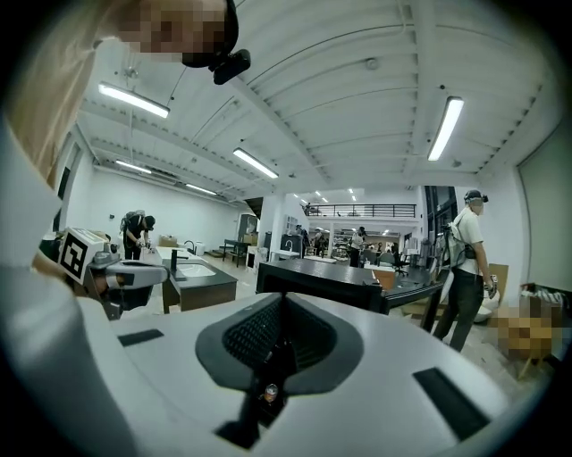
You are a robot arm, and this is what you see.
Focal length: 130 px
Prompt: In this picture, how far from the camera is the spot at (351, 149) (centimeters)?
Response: 213.0

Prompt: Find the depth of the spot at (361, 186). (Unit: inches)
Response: 117.8

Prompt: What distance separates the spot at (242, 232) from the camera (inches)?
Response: 190.0

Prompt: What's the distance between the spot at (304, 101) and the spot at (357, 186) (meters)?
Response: 2.393

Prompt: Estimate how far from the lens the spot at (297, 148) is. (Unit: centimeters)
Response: 208.7

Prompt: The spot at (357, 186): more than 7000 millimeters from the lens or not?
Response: no

